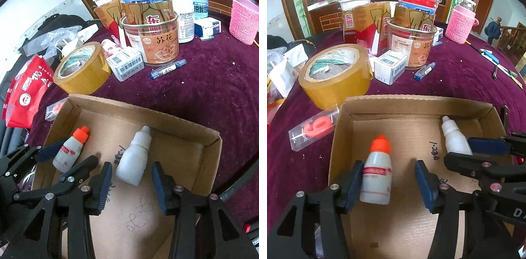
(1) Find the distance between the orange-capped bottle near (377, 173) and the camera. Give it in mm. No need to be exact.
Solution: Looks like 98 millimeters.
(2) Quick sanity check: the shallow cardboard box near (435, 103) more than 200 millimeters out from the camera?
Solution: no
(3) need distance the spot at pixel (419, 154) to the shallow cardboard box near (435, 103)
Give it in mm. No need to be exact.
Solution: 60 millimeters or so.
